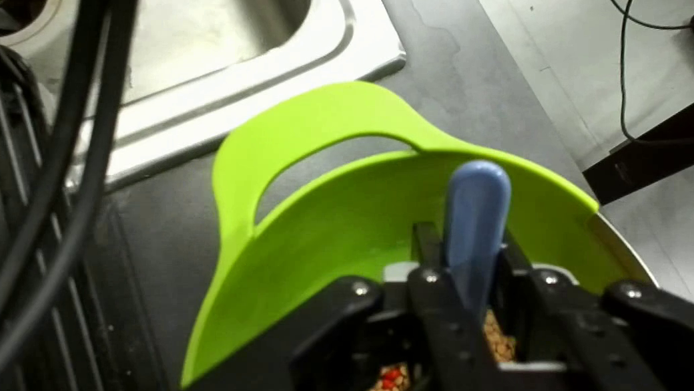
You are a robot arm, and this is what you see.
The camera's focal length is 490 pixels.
**How far is the round lime-green bowl located at [335, 234] from where the picture was taken?**
22.8 centimeters

**For this image, determine the depth of the slim blue utensil located at [480, 196].**
14.0 centimeters

**Which lies at a shorter distance from the camera: the spot at [636, 18] or the spot at [377, 17]?**
the spot at [377, 17]

**How far away does the spot at [416, 43] sit from the point where this was shot?**
30.7 centimeters

**Find the distance between the spot at [158, 207] and the spot at [190, 213].**
1.8 centimeters

**what depth is the spot at [383, 156] at**
19.8 centimeters

**What's the depth to the spot at [158, 207]?**
27.6 centimeters

**how far away is the spot at [190, 213] from the camera in this shot**
27.6 centimeters

